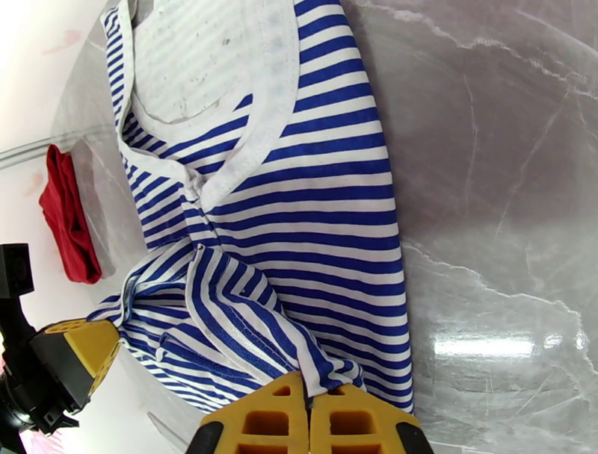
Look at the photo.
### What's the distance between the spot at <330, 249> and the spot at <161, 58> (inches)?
The distance is about 6.7 in.

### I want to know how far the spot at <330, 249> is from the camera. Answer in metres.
0.131 m, roughly.

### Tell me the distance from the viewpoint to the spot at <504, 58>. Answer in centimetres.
The camera is 7.6 cm from the spot at <504, 58>.

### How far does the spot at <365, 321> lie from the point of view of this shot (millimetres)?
Maybe 130 mm.

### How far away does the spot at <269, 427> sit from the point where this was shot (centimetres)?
6.9 cm or so.

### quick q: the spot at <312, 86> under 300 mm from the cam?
Yes

